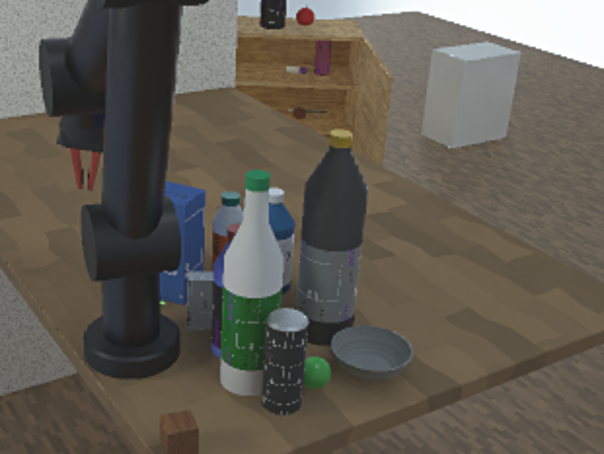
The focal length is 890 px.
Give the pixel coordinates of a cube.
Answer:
(178, 433)

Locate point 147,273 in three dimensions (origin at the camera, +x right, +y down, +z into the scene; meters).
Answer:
(-0.203, 0.061, 1.156)

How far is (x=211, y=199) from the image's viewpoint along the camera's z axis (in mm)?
1738

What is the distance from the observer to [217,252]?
4.656 ft

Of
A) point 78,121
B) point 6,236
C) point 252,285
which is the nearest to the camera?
point 252,285

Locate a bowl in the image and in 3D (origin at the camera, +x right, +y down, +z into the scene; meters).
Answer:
(371,351), at (0.099, 0.179, 1.279)

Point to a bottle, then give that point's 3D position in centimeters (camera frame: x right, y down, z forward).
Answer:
[332,242], at (4.1, 2.1, 122.3)

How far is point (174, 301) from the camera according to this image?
137.3cm

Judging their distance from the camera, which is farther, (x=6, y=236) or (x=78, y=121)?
(x=6, y=236)

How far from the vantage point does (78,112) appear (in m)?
1.166

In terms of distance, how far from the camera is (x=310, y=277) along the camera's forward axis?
125.7 cm

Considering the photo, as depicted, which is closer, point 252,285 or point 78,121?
point 252,285

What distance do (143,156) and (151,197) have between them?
0.067m

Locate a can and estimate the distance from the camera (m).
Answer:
[283,361], 1.101 m

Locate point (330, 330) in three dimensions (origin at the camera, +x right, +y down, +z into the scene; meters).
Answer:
(0.040, 0.149, 1.285)

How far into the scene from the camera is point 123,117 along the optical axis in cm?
99.8

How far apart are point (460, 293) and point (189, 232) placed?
459 millimetres

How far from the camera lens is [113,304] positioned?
45.99 inches

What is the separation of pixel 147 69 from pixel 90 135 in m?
0.322

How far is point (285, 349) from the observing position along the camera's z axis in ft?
3.586

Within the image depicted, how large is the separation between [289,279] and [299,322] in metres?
0.332
